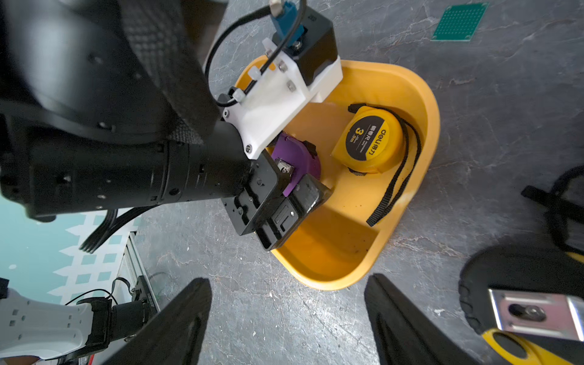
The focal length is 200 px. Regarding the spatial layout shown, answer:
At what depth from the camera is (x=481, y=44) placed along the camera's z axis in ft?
0.55

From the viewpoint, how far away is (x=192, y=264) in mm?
388

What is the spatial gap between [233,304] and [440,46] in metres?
0.38

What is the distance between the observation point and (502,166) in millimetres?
145

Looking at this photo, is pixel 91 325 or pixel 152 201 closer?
pixel 152 201

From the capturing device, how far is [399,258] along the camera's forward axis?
0.17 m

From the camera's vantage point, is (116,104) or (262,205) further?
(262,205)

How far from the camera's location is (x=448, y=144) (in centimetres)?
16.8

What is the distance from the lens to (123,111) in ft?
0.26

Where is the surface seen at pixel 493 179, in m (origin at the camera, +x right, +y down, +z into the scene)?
(0.149, 0.002, 0.147)

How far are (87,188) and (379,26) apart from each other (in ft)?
0.94

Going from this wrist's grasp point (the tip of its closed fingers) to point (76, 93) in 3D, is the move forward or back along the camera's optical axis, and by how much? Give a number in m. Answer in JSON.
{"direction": "back", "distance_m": 0.024}

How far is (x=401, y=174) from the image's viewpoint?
7.25 inches

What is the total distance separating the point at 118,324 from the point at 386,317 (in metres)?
0.55

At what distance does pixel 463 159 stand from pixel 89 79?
0.23 metres

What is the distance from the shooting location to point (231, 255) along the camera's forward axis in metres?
0.32

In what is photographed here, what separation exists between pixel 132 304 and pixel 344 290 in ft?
1.62

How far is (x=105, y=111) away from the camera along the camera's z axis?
0.08 metres

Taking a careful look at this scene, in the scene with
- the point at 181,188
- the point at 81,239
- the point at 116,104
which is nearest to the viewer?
the point at 116,104

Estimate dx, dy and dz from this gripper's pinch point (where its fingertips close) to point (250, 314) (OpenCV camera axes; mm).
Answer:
(-50, 121, 178)

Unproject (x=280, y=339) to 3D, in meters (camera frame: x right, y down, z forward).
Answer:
(-0.008, 0.176, 0.236)

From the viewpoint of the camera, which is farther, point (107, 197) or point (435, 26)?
point (435, 26)

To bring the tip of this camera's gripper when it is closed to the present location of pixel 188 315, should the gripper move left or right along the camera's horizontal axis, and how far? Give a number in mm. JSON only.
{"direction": "left", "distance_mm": 39}

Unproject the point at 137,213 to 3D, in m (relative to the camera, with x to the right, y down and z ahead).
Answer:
(-0.108, 0.024, 0.146)

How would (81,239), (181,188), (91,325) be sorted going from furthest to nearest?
(81,239) > (91,325) > (181,188)

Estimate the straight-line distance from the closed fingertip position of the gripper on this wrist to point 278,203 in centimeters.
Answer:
7.3

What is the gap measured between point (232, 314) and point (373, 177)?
10.41 inches
